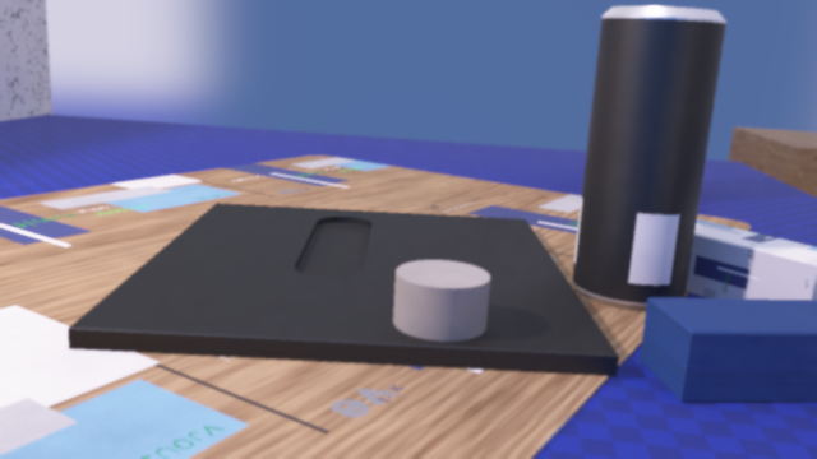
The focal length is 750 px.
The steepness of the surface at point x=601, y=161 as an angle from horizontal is 90°.
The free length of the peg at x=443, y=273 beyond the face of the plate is 2.0 centimetres.
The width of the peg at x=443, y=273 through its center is 3.6 centimetres.
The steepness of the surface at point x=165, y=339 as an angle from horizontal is 88°.
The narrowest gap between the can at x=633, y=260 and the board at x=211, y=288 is 0.5 centimetres.
